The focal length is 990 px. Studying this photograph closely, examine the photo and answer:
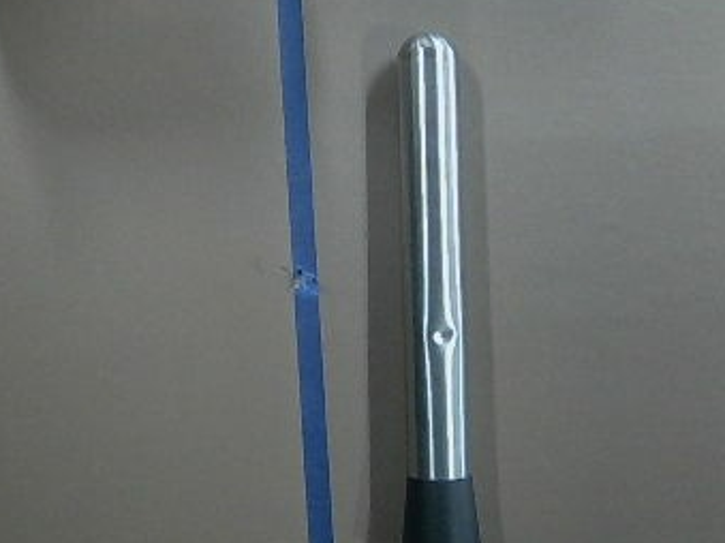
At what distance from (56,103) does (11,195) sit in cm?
4.0

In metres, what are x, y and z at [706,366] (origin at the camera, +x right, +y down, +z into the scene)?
(0.141, 0.039, 0.414)

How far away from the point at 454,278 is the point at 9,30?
200 millimetres

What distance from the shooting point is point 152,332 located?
0.391 meters

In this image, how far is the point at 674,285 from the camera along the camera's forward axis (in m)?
0.413

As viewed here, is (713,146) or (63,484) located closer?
(63,484)

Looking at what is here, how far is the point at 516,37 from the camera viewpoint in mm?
406

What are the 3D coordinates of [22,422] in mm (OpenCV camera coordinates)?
(-133, 59, 386)

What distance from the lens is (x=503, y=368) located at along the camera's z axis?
1.331 feet

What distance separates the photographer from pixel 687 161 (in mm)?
413

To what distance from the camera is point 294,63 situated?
1.301 feet

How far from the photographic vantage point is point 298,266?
1.303 ft

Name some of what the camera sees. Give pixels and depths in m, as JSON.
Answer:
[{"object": "steel muddler", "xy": [435, 311], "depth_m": 0.384}]

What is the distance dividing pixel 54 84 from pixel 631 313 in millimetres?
250

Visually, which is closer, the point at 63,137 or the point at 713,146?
the point at 63,137

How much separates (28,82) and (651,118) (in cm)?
25.1

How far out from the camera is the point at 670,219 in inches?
16.24
